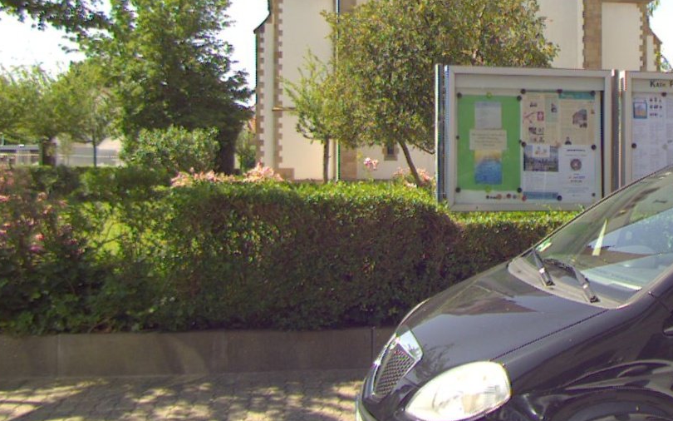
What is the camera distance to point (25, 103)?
1167 inches

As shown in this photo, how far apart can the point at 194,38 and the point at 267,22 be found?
6.23 metres

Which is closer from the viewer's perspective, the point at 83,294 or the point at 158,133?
the point at 83,294

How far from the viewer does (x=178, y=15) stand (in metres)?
39.8

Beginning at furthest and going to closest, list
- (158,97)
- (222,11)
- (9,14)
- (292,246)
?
(222,11) > (158,97) > (9,14) > (292,246)

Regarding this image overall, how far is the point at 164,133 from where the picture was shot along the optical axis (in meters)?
34.6

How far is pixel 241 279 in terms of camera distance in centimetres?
597

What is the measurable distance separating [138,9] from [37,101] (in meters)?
9.64

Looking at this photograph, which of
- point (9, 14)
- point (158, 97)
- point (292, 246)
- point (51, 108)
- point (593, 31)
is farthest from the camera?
point (158, 97)

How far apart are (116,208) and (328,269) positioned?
4.87 feet

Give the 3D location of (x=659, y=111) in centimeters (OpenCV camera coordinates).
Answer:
(257, -76, 620)

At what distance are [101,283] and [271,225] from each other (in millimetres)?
1201

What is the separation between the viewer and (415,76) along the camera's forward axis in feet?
47.8

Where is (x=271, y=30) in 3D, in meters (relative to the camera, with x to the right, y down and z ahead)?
(-2.73, -7.49, 35.83)

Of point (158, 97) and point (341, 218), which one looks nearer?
point (341, 218)

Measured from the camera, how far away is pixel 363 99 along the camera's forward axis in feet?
47.8

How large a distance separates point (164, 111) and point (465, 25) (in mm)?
26019

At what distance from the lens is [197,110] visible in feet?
132

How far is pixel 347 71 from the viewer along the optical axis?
51.9 ft

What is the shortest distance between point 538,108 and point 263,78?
100ft

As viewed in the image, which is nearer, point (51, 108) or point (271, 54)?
point (51, 108)

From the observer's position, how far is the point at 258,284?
5927 millimetres

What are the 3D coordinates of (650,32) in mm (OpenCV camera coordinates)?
(14871, -8114, 36790)
